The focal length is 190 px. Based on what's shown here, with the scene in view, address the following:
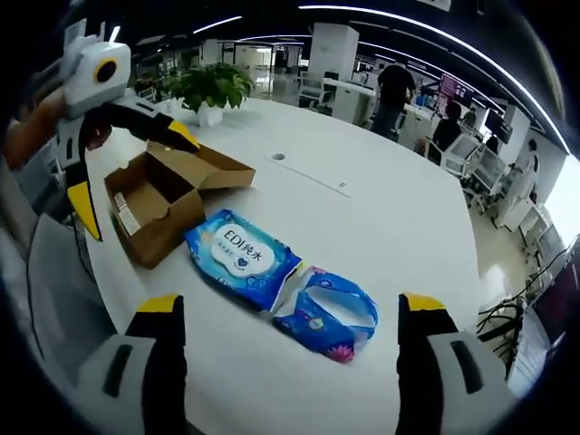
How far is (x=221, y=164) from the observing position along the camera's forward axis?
1.551ft

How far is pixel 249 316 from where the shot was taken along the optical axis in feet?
0.824

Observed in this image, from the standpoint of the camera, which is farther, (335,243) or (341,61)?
(341,61)

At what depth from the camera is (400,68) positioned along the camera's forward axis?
63.13 inches

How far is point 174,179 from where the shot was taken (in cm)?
34.9

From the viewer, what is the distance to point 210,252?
0.926 feet

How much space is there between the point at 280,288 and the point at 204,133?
0.706 metres

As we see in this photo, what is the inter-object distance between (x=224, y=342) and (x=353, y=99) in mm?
3255

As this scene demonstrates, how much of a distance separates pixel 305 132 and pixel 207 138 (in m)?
0.398

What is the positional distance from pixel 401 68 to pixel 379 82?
0.413 meters

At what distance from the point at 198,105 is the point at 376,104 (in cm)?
260.1

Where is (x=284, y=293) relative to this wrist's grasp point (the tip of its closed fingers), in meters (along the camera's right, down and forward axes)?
(-0.021, 0.063, 0.140)

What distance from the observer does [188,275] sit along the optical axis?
28.3 centimetres

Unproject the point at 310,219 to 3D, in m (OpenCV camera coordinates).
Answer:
(0.041, 0.012, 0.400)

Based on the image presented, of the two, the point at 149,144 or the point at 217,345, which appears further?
the point at 149,144

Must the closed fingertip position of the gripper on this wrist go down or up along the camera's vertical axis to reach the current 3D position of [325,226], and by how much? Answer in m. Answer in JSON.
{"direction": "up", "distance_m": 0.030}

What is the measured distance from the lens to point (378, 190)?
0.500 metres

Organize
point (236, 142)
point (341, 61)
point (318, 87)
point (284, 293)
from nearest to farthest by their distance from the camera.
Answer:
point (284, 293) < point (236, 142) < point (318, 87) < point (341, 61)

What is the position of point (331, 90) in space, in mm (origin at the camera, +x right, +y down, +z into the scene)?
(699, -2141, 2753)

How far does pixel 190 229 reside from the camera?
329 millimetres

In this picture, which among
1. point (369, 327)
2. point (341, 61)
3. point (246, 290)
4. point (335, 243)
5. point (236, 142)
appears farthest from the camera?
point (341, 61)

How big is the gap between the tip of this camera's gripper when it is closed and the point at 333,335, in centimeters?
12.8

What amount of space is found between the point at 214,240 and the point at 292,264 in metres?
0.132

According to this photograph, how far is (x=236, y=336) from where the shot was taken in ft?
0.743

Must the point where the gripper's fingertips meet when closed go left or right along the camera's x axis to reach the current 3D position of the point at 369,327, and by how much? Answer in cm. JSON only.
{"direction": "right", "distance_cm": 8.8}

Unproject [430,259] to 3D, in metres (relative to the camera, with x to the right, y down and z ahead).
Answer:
(0.321, 0.106, 0.346)

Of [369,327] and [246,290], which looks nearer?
[369,327]
